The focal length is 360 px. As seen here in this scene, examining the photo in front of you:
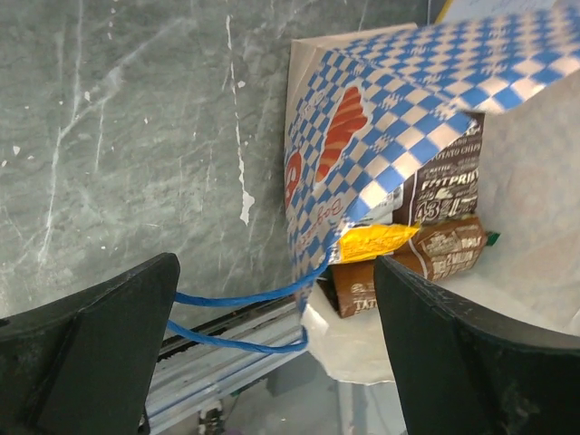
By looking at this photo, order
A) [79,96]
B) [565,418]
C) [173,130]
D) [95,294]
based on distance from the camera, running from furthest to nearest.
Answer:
[173,130] → [79,96] → [95,294] → [565,418]

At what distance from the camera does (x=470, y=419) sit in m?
0.074

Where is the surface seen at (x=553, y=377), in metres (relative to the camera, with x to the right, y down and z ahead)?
(0.039, 0.023, 0.052)

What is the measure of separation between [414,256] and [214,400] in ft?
0.966

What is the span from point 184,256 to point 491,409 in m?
0.337

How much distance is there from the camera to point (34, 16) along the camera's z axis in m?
0.256

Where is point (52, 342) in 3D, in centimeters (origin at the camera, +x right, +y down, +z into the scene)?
(-4.9, 2.5, 7.3)

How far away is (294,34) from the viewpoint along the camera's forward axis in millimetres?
390

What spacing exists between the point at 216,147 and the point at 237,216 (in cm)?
8.0

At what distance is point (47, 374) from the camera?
2.81 inches

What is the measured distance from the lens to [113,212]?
0.319 meters

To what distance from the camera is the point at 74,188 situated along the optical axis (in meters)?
0.296

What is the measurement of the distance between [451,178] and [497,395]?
0.327 m

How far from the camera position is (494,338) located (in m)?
0.067

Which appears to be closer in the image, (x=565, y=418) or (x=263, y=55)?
(x=565, y=418)

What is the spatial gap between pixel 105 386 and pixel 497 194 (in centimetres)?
39.9

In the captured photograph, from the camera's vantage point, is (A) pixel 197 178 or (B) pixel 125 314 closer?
(B) pixel 125 314

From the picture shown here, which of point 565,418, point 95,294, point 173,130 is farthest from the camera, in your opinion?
point 173,130

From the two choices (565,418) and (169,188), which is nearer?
(565,418)

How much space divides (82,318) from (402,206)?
1.021 feet

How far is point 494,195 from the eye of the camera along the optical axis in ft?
1.246

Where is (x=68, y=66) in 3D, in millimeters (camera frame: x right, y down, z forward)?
(-173, -120, 275)

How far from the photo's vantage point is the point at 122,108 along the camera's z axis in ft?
0.998
